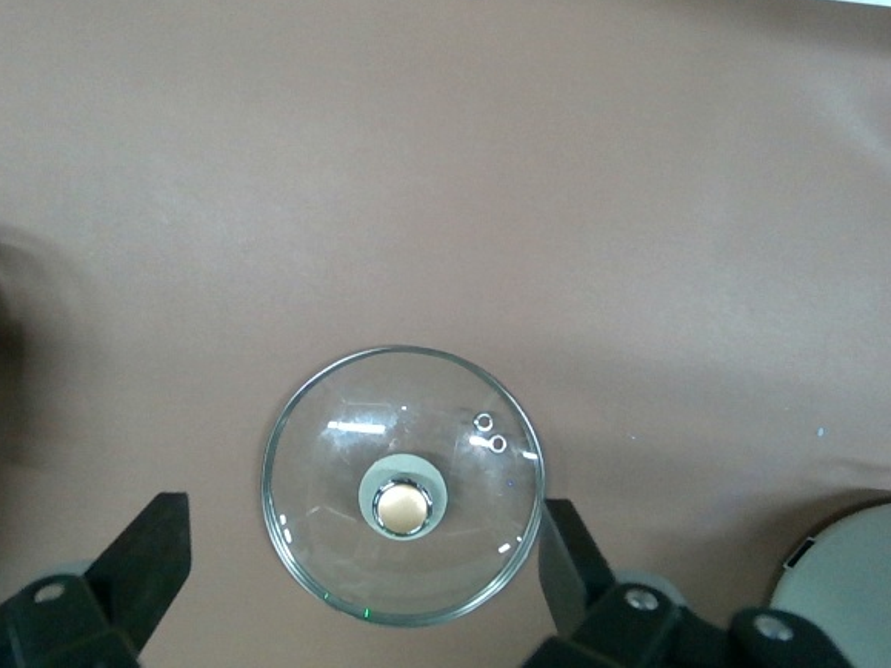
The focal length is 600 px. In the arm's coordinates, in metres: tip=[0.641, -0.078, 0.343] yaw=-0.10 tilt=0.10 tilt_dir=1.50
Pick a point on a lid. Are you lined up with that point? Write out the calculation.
Lid: at (403, 479)
Going straight down, the gripper lands at: (393, 384)
Error right in the image ≈ 0.008 m
Error up in the image ≈ -0.069 m
Image right, in the arm's axes = (cos(yaw), sin(yaw)) = (cos(-0.10), sin(-0.10)) = (0.995, -0.100)
Image up, in the arm's axes = (-sin(yaw), cos(yaw)) = (0.100, 0.995)
Move = error right × image right + error up × image up = 0.008 × (0.995, -0.100) + (-0.069) × (0.100, 0.995) = (0.001, -0.069) m
Target = tip + move = (0.641, -0.078) + (0.001, -0.069) = (0.642, -0.147) m
Distance to move = √(0.001² + (-0.069)²) = 0.069 m
Lined up (within 0.02 m)? 0.069 ≥ 0.02, so no
